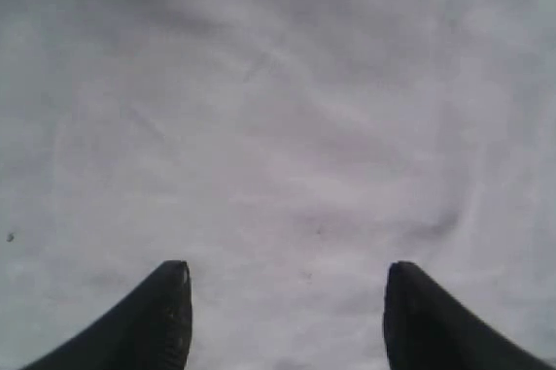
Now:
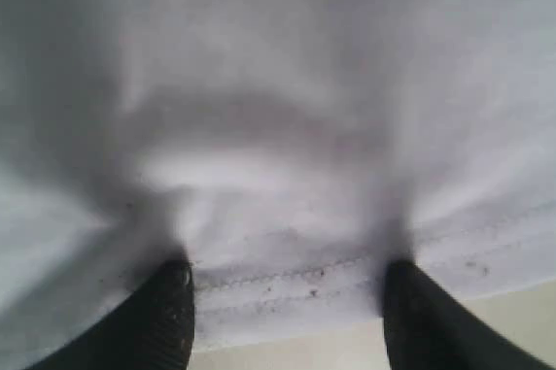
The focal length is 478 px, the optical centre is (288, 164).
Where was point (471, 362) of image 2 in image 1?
on the gripper
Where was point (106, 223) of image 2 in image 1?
hidden
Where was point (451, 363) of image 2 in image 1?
on the gripper
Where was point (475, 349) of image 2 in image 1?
on the gripper
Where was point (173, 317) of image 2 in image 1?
on the gripper
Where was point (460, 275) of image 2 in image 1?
out of view
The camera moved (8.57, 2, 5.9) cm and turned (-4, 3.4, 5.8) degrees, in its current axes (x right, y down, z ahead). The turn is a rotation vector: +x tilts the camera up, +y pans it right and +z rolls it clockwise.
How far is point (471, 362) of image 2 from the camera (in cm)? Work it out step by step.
Same point in image 1: it moves with the camera, so can't triangulate
Depth ≈ 7.5 cm
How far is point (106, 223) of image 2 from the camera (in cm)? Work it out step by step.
Same point in image 1: hidden, so can't triangulate
Depth ≈ 11.6 cm
